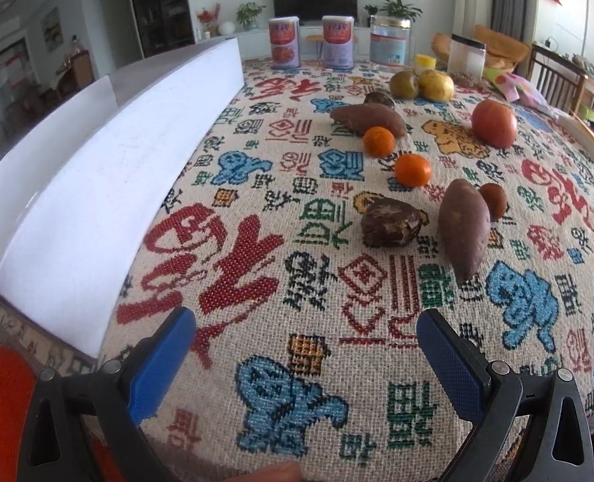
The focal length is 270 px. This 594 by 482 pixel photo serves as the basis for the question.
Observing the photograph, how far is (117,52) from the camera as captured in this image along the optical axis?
264.9 cm

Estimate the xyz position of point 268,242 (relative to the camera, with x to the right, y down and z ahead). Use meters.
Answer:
(-0.020, 0.001, 0.187)

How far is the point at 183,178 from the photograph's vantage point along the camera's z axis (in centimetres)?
24.7

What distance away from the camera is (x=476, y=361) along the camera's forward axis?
0.07 meters

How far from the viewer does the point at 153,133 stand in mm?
196

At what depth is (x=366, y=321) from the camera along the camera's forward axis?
14.5 cm

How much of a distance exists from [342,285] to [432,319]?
72mm

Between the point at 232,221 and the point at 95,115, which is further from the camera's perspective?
the point at 95,115

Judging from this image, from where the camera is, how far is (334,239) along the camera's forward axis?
0.18m

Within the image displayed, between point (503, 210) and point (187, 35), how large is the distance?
334.8cm

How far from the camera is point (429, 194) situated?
0.680 feet

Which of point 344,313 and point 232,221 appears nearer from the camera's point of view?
point 344,313

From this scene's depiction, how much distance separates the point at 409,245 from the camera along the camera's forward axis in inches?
6.94

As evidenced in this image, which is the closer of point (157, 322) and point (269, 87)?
point (157, 322)

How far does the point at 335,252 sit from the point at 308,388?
90mm

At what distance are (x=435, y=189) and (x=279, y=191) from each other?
0.14m

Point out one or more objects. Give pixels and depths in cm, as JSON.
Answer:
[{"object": "dark wrinkled fruit", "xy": [390, 221], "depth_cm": 15.7}, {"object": "small brown fruit", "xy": [493, 201], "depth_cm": 16.8}, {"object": "patterned tablecloth", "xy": [308, 249], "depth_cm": 18.1}, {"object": "sweet potato", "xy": [463, 224], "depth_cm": 14.6}, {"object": "long white open box", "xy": [104, 172], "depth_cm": 14.4}, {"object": "red apple", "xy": [493, 123], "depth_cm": 23.4}]

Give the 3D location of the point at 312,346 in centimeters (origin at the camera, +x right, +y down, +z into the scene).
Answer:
(0.8, 5.8, 13.9)
